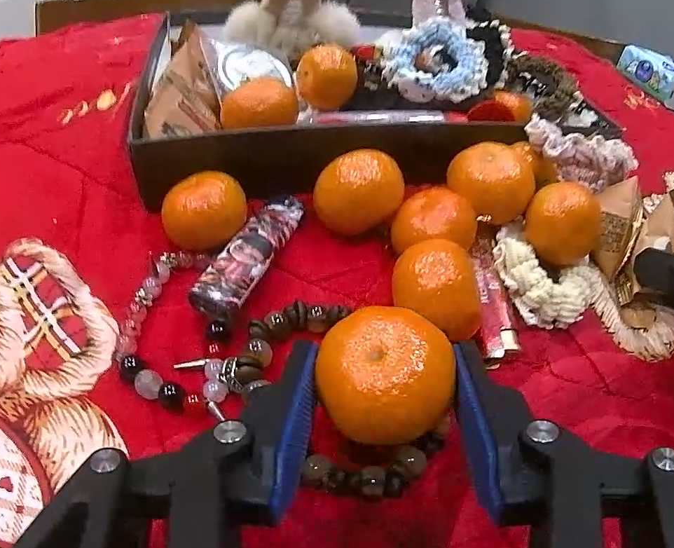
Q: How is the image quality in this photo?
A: The scene is brightly lit but the picture is a little soft and grainy, with shiny highlights on some surfaces.
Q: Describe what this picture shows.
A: A gripper with blue-lined jaws is at a mandarin on a red patterned cloth, with more mandarins, beaded bracelets, scrunchies and a dark box of assorted items around it.
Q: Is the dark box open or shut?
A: Open, with items inside
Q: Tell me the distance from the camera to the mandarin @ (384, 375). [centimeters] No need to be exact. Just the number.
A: 10
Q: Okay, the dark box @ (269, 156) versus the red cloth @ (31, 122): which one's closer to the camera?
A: dark box
